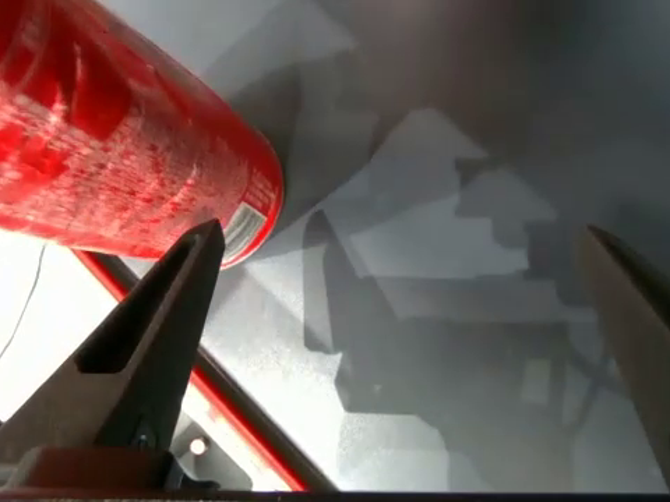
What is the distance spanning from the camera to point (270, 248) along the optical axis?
20.4 cm

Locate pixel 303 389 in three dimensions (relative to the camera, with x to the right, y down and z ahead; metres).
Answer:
(-0.013, 0.059, 0.193)

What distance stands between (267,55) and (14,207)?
0.496 feet

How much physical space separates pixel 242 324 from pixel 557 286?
0.446 ft

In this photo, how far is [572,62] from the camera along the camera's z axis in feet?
0.658

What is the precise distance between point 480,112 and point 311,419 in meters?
0.154

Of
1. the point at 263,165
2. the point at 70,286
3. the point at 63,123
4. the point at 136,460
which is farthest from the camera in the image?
the point at 70,286

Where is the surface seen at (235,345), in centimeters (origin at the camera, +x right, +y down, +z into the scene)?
(-4.3, 4.1, 20.0)

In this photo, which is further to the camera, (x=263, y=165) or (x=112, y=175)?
(x=263, y=165)

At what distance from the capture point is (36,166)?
9.1 centimetres

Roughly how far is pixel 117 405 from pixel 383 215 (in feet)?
0.473

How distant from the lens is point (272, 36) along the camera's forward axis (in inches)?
8.62

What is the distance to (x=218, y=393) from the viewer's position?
198 millimetres

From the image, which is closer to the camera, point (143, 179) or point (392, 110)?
point (143, 179)

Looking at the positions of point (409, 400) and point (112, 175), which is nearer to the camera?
point (112, 175)

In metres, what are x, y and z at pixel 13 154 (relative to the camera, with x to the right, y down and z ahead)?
(-0.058, -0.018, 0.086)

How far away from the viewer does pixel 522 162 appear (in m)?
0.196

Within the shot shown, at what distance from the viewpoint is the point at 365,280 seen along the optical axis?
19.7 cm

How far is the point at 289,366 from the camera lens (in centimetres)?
19.6

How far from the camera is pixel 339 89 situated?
212 millimetres

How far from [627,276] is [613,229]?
10.6 cm

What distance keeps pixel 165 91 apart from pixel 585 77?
0.595 feet

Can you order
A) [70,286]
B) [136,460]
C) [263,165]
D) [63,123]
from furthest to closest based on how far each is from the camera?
[70,286]
[263,165]
[63,123]
[136,460]
